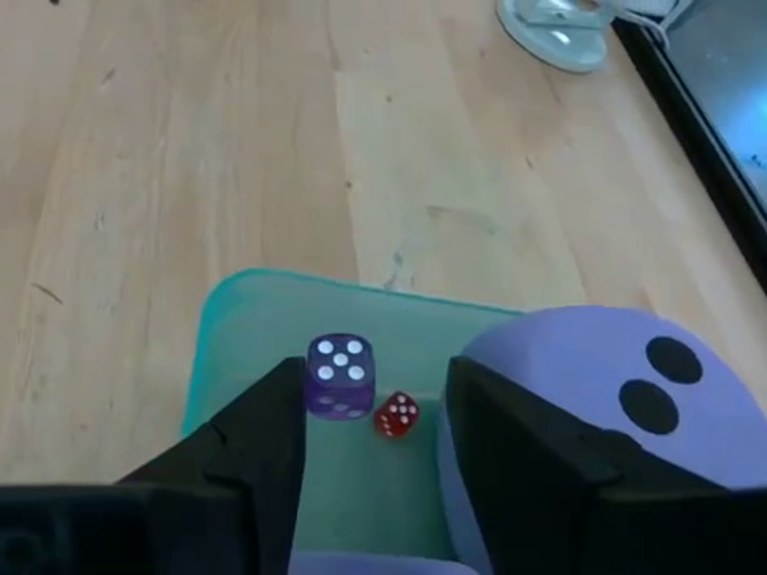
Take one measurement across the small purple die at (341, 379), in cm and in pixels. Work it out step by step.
Real span ≈ 1.7 cm
Opposite edges: (341, 334), (341, 419)
Span in the image = 419 − 334 = 85 px
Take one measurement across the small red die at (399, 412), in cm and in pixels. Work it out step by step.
Real span ≈ 1.8 cm
Opposite edges: (381, 433), (413, 398)
Span in the image = √((413 − 381)² + (433 − 398)²) = 47 px
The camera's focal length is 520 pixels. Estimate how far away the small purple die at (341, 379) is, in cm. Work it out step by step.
Depth = focal length × real span / span in the image = 520 × 1.7 / 85 = 10.4 cm
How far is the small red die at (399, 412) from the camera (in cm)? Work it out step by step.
Depth = focal length × real span / span in the image = 520 × 1.8 / 47 = 19.9 cm
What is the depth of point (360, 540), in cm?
17.7
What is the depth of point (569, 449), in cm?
6.6
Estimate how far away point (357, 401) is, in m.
0.101
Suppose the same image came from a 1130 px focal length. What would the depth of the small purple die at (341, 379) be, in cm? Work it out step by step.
Depth = focal length × real span / span in the image = 1130 × 1.7 / 85 = 22.6 cm
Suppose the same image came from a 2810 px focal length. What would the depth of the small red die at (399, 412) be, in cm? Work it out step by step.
Depth = focal length × real span / span in the image = 2810 × 1.8 / 47 = 107.6 cm
